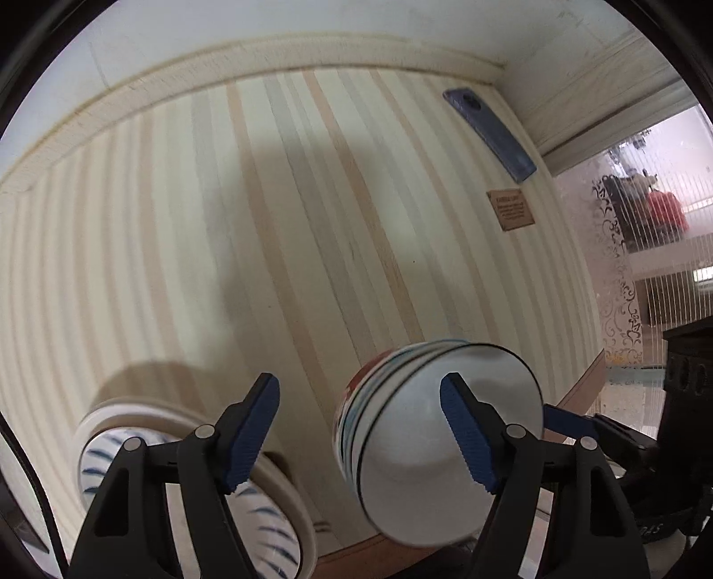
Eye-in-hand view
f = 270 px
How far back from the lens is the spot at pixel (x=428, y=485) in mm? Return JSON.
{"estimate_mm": 105}
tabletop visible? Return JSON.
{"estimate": true}
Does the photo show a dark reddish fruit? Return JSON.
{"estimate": false}
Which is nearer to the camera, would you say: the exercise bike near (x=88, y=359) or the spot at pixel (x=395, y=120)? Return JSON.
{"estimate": null}
